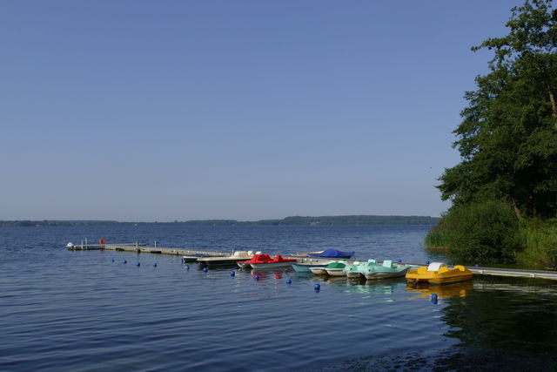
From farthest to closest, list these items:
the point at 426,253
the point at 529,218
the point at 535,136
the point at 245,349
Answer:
1. the point at 426,253
2. the point at 529,218
3. the point at 535,136
4. the point at 245,349

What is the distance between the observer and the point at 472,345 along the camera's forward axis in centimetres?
1650

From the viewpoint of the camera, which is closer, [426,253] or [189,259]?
[189,259]

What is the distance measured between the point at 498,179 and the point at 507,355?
3834 centimetres

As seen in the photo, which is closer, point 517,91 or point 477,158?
point 517,91

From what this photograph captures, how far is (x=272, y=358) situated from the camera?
15.4 metres

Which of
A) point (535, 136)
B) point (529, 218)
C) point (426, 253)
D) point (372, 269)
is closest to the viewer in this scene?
point (372, 269)

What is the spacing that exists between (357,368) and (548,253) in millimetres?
29268

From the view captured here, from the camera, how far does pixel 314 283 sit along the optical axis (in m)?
35.1

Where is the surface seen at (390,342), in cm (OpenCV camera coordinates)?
(395, 553, 1727)

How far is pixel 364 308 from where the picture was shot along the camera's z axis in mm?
24453

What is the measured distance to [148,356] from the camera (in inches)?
622

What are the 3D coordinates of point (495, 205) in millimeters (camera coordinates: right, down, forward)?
(19785, 1745, 44594)

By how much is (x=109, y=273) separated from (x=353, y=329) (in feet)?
100

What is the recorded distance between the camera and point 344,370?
45.7 ft

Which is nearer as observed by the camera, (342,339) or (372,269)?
(342,339)

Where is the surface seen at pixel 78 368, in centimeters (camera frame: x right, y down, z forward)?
(-600, 546, 1470)

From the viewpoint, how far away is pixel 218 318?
2247cm

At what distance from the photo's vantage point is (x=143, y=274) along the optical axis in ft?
141

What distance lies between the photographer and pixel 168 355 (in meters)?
15.9

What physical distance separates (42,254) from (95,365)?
63397mm

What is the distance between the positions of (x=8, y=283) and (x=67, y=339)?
23.1 m

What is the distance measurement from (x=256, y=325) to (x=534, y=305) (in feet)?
45.0
